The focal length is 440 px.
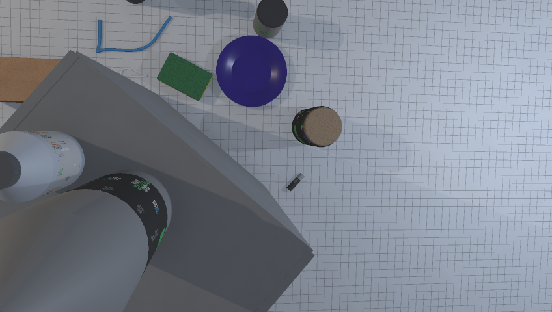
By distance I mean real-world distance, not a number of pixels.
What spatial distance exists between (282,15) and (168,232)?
0.604 metres

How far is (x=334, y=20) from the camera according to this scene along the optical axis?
1.070m

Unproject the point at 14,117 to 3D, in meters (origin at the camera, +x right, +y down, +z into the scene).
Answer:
(-0.267, -0.040, 0.453)

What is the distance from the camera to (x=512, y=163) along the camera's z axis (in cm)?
115.0

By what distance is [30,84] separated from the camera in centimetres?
93.3

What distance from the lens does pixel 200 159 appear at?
0.479 metres

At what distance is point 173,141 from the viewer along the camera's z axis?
474 millimetres

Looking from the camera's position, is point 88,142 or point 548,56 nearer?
point 88,142

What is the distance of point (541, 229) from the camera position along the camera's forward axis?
117.1 cm

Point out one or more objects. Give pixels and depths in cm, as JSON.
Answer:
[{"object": "sponge", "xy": [185, 77], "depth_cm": 100.4}, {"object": "battery", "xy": [295, 182], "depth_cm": 106.8}, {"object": "jar", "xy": [317, 126], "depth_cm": 92.4}, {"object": "plate", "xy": [251, 71], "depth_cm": 104.9}]

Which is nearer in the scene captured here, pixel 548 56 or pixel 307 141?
pixel 307 141

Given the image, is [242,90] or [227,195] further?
[242,90]

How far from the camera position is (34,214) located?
0.775 feet

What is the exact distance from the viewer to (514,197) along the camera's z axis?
3.793 feet

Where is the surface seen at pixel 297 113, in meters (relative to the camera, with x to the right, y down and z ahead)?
(0.052, -0.102, 1.061)

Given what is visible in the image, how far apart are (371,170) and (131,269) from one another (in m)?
0.902

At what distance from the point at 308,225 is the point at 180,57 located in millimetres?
501

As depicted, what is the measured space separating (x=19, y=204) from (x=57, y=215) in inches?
10.51
